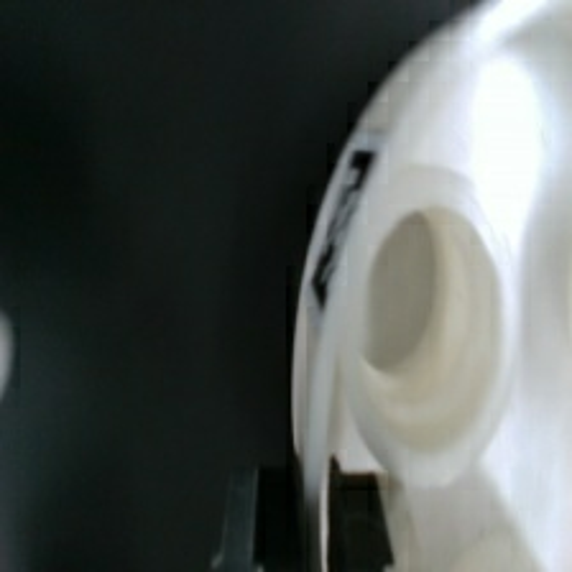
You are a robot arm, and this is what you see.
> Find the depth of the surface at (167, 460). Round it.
0.11 m.
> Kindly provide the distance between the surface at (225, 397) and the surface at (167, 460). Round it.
0.02 m.
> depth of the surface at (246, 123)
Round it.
0.11 m.
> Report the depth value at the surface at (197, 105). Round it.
0.10 m.
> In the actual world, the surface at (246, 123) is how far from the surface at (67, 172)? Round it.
0.05 m.
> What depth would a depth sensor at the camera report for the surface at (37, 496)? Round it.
0.11 m.
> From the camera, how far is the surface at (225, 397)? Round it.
0.11 m.
